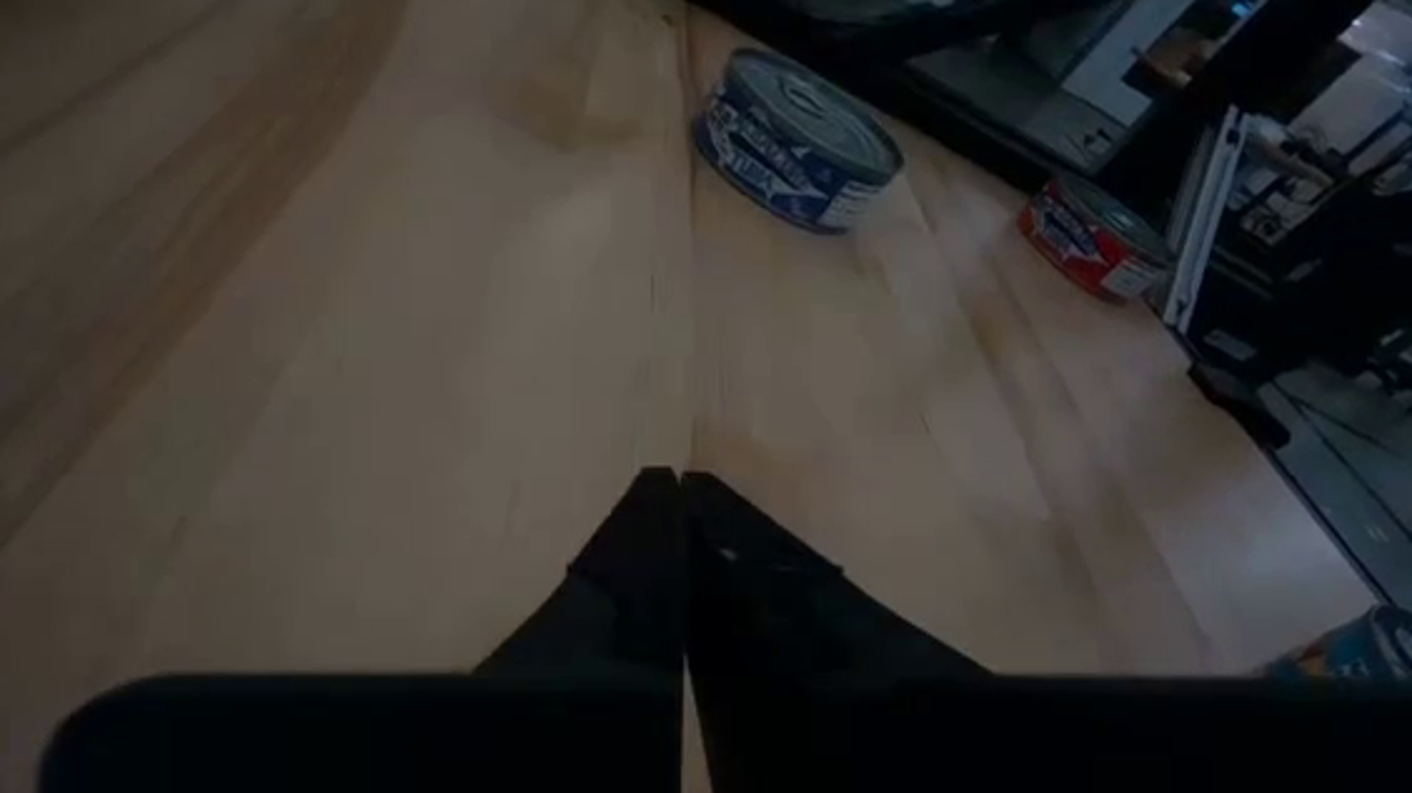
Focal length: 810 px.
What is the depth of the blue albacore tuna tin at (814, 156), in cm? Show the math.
True span ≈ 7.6 cm
Opposite edges: (715, 90), (873, 196)
Span in the image = √((873 − 715)² + (196 − 90)²) = 190 px
Distance = focal length × true span ÷ span in the image = 810 × 7.6 ÷ 190 = 32.4 cm
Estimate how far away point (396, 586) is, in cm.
13.7
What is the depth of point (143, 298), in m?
0.154
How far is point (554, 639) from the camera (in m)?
0.062
